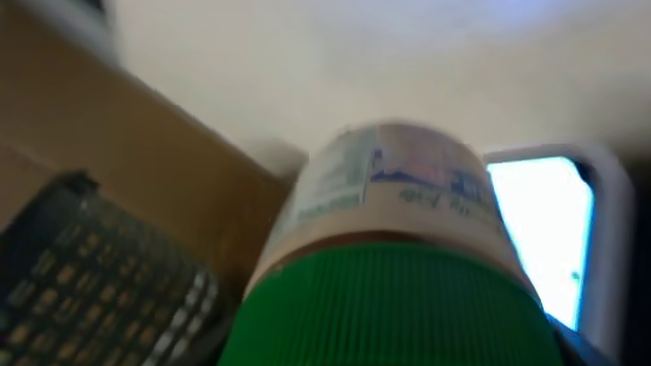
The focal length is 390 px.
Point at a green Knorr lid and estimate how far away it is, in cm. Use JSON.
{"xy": [390, 333], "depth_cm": 5.7}
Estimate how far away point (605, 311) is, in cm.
13.6
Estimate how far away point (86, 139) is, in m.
0.756
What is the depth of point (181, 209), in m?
0.842
